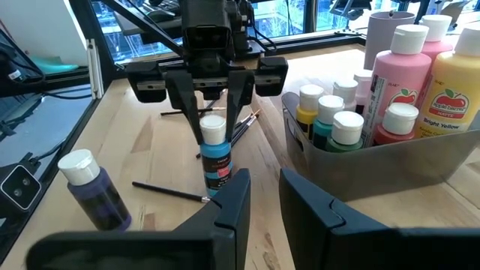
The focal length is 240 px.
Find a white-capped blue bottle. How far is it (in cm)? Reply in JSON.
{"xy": [217, 163], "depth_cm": 26.5}
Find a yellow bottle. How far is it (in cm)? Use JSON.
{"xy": [451, 105], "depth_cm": 23.7}
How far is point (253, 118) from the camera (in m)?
0.430
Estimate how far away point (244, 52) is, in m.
0.679
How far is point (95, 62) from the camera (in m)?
0.575
